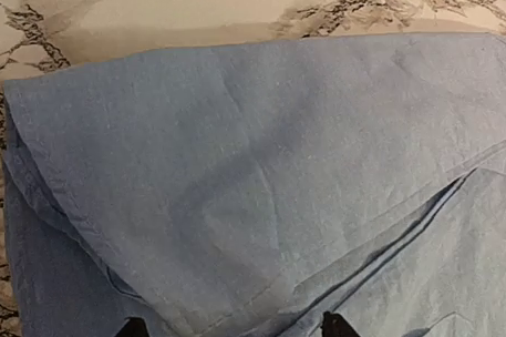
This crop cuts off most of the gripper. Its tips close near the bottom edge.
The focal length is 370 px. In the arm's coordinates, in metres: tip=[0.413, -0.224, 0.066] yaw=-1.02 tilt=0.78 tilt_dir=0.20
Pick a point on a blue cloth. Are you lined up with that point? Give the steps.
Blue cloth: pixel (227, 194)
Where the gripper would land if it went straight down: (227, 329)
Offset right in the image ~ 0.003 m
Offset up in the image ~ 0.041 m
Image right, in the arm's axes = (cos(yaw), sin(yaw)) = (cos(-1.02), sin(-1.02)) = (0.523, -0.852)
Image up, in the arm's axes = (-sin(yaw), cos(yaw)) = (0.852, 0.523)
Move = offset right * image right + offset up * image up = 0.003 * (0.523, -0.852) + 0.041 * (0.852, 0.523) = (0.037, 0.019) m
Target = tip + move = (0.413, -0.224) + (0.037, 0.019) = (0.450, -0.205) m
Length of the move = sqrt(0.037**2 + 0.019**2) = 0.042 m
Lined up (within 0.02 m)? 0.042 >= 0.02, so no
